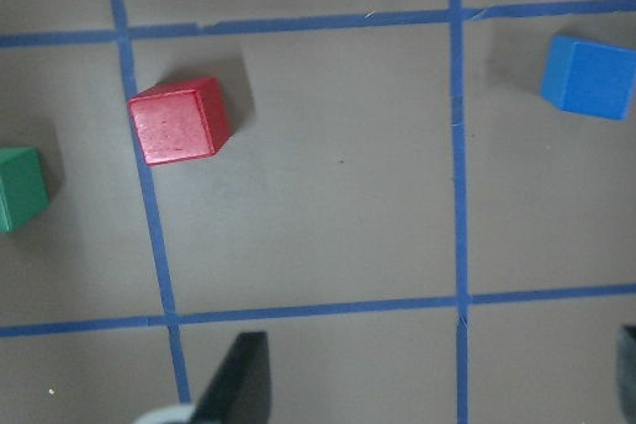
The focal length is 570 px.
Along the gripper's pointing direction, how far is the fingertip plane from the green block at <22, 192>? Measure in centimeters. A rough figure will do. 26 centimeters
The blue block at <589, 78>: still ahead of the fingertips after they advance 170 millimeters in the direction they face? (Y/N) Y
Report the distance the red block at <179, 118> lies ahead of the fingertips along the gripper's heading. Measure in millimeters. 238 millimeters
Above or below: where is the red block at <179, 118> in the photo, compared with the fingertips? Above
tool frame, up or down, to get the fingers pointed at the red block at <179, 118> Up
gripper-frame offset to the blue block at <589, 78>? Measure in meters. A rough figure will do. Right 0.12 meters; up 0.07 meters; forward 0.25 meters
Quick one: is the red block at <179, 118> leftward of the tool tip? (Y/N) Y
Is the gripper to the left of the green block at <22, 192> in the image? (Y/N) N
